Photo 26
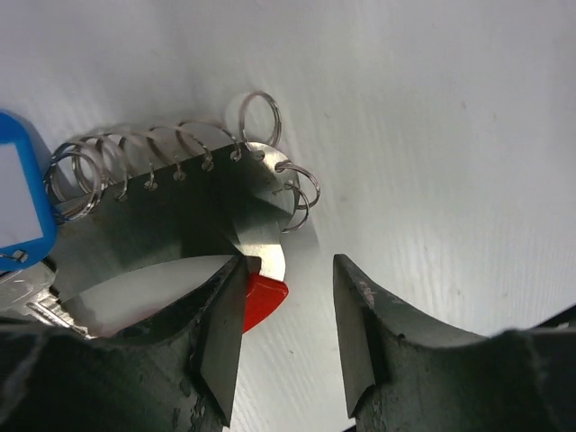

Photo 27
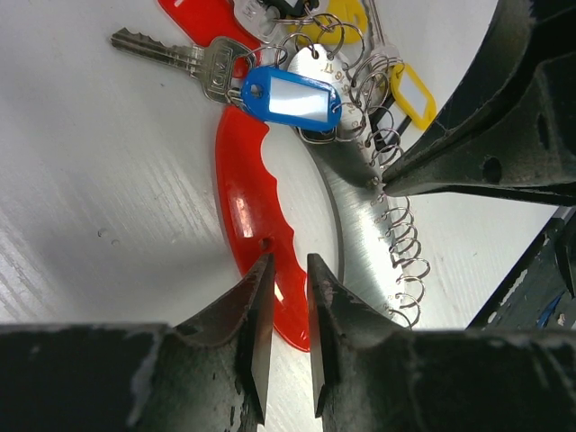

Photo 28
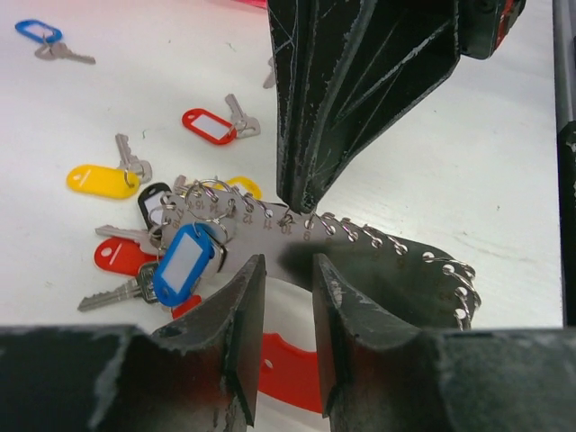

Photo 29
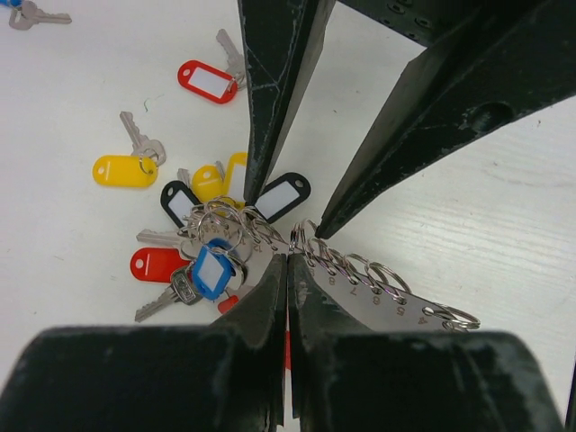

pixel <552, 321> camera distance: 19.9 cm.
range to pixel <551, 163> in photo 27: 7.0 cm.
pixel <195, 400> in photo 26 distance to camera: 7.0 cm.
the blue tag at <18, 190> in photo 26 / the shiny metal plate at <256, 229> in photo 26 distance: 7.9 cm.
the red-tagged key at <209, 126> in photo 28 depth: 26.9 cm.
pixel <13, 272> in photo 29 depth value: 24.0 cm.
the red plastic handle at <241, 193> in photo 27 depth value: 14.6 cm.
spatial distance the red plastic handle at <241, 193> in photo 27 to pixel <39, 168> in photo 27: 7.0 cm.
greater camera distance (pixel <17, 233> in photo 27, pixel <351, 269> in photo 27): Pixel <351, 269> in photo 27.
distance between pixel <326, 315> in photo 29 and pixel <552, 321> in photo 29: 18.6 cm.
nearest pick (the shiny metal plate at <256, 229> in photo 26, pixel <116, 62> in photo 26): Pixel <116, 62> in photo 26.
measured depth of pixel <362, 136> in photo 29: 23.2 cm.
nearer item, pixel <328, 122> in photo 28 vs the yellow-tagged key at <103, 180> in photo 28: Pixel <328, 122> in photo 28.
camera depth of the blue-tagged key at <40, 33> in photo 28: 31.8 cm.
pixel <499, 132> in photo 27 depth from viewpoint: 9.3 cm.
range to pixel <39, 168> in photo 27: 11.0 cm.
